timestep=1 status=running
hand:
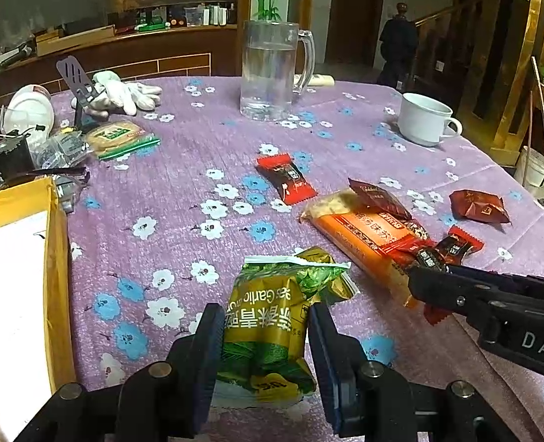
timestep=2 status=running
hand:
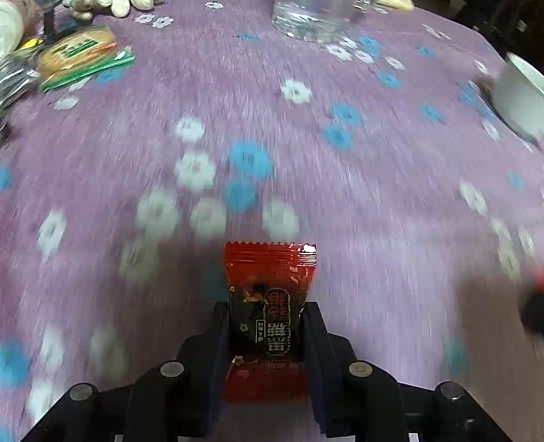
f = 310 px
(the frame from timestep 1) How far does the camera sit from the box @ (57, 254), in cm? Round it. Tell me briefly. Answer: Seen from the camera, the box @ (57, 254) lies at a depth of 17 centimetres.
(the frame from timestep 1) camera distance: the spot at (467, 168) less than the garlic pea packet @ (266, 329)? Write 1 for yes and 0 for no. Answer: 0
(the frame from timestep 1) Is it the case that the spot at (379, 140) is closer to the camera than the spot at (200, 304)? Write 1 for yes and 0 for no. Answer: 0
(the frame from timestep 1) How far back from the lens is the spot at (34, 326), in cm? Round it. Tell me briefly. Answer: Looking through the camera, the spot at (34, 326) is about 15 centimetres away.
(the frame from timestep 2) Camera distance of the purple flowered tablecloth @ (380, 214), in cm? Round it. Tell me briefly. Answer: The purple flowered tablecloth @ (380, 214) is at a depth of 16 centimetres.
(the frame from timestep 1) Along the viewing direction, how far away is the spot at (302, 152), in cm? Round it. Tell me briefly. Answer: Seen from the camera, the spot at (302, 152) lies at a depth of 37 centimetres.
